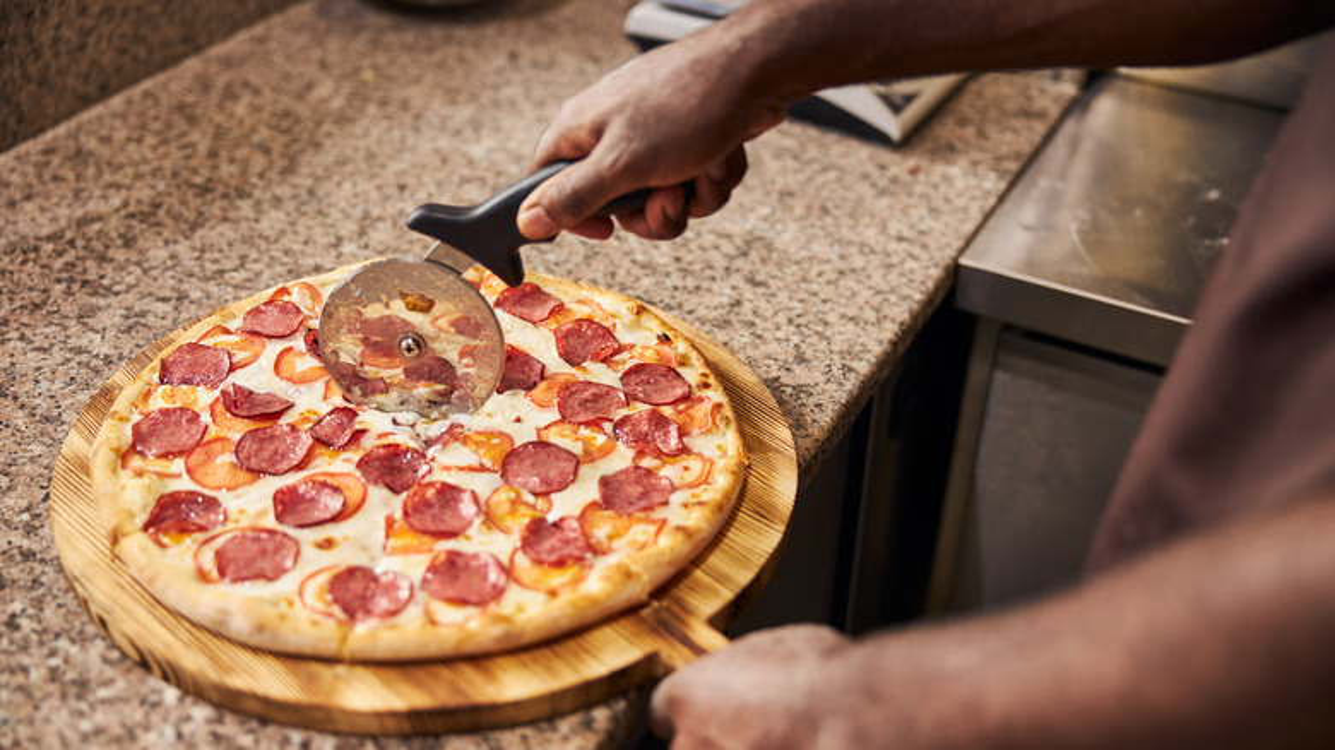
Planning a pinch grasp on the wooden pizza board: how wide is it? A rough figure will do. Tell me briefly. I'd estimate 30 cm.
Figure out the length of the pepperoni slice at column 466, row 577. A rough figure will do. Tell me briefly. About 4 cm.
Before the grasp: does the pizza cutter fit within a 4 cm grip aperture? No
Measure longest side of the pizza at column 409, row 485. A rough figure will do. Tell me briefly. About 32 cm, I think.
